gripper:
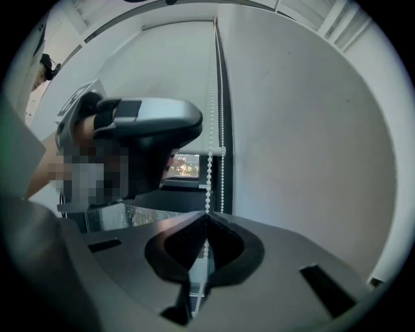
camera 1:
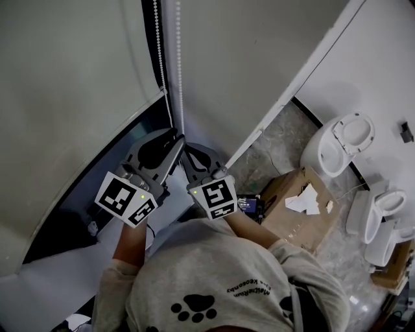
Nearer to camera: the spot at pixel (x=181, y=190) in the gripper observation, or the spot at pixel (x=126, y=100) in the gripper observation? Should be the spot at pixel (x=126, y=100) in the gripper observation.
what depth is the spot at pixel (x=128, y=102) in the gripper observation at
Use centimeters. Close to 6.1 cm.
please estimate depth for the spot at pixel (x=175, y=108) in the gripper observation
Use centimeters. Roughly 7.9 cm from the viewpoint.
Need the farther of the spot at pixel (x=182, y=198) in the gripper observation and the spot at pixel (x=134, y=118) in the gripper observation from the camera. My answer is the spot at pixel (x=182, y=198) in the gripper observation.
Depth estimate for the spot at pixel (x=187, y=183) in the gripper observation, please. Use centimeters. It's 25.1 cm away.
